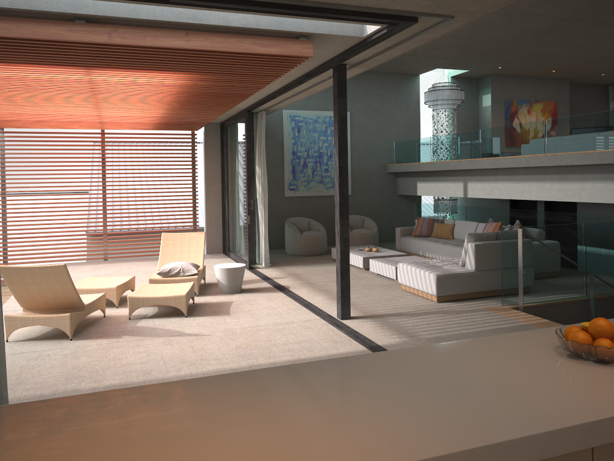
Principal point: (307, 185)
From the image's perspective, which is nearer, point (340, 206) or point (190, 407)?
point (190, 407)

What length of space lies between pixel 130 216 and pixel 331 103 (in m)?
5.39

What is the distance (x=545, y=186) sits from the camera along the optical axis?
890 centimetres

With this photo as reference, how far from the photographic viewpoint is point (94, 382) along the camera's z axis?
439 cm

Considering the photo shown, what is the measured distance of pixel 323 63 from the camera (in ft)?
19.8

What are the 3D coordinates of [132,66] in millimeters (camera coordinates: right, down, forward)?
(-1715, -1173, 5198)

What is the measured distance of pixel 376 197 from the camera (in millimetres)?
13399

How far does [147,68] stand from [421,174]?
8411mm

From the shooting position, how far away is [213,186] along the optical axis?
39.4 feet

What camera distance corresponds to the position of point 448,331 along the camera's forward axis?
558cm

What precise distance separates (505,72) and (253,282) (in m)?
9.12

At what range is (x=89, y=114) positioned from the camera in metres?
8.68

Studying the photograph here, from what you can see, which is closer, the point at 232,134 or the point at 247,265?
the point at 247,265

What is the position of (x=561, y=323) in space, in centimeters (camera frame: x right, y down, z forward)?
(328, 177, 683)

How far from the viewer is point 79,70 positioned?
17.5 feet

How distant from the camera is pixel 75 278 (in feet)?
30.1

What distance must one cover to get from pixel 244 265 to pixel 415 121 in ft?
24.7

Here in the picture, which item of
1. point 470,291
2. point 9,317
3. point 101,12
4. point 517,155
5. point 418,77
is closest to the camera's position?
point 101,12

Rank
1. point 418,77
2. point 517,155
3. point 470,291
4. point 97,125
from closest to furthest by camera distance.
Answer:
point 470,291 < point 517,155 < point 97,125 < point 418,77

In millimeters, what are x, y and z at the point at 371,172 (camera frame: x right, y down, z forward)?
(1623, -337, 13342)

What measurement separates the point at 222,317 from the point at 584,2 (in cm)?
718

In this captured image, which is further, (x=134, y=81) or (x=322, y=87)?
(x=322, y=87)

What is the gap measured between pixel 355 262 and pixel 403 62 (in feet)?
17.0
